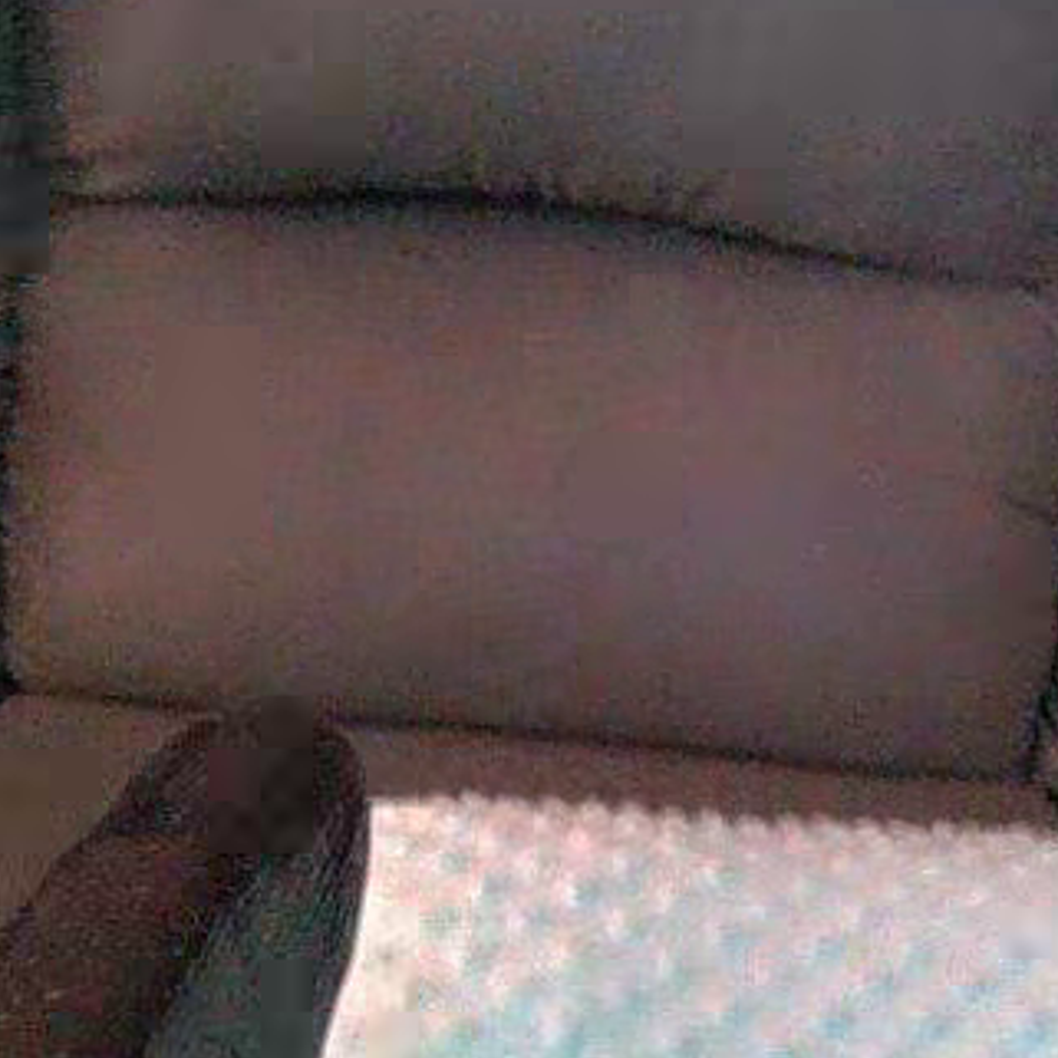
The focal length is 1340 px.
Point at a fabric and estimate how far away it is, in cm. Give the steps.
Location: (496, 472)
Edge pixels: (27, 430), (1054, 528)
Size in the image = √((1054 − 27)² + (528 − 430)²) = 1032 px
Physical size ≈ 51.4 cm
Distance = focal length × physical size / size in the image = 1340 × 51.4 / 1032 = 66.7 cm
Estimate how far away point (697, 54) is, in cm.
59.5
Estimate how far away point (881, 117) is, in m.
0.615
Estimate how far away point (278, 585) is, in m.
0.635
